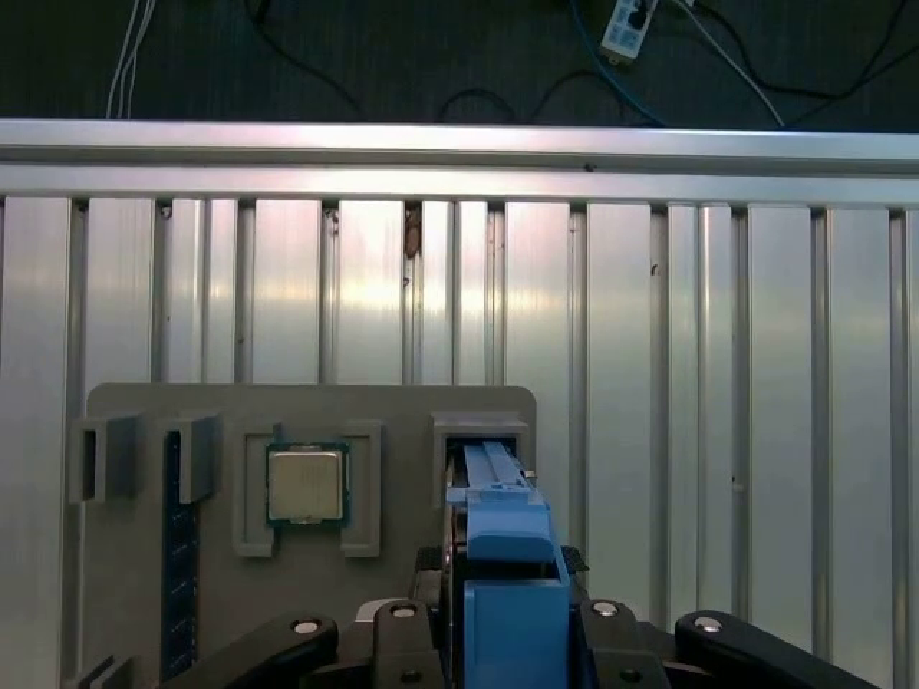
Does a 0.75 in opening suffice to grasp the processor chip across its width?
no

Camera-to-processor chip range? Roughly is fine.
10 in

